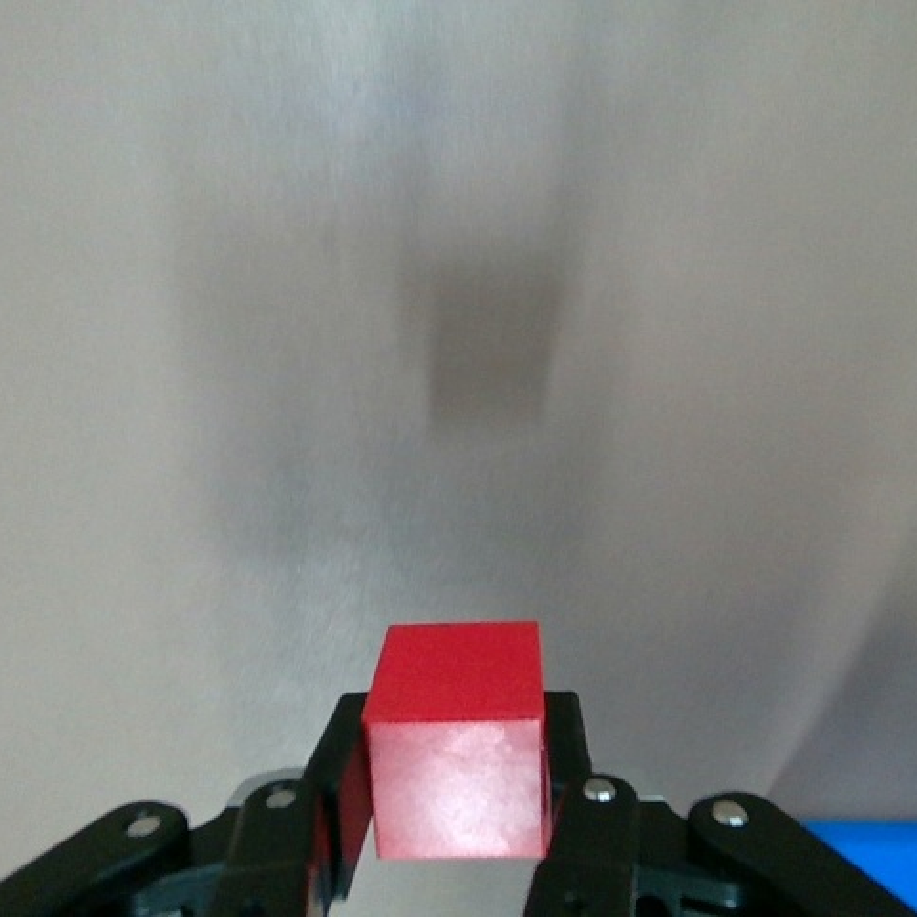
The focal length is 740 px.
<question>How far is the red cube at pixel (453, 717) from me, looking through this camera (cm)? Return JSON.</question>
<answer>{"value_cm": 13.9}</answer>
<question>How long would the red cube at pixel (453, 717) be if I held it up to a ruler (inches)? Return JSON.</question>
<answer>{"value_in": 1.8}</answer>
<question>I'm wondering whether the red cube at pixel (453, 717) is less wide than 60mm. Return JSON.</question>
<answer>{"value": true}</answer>
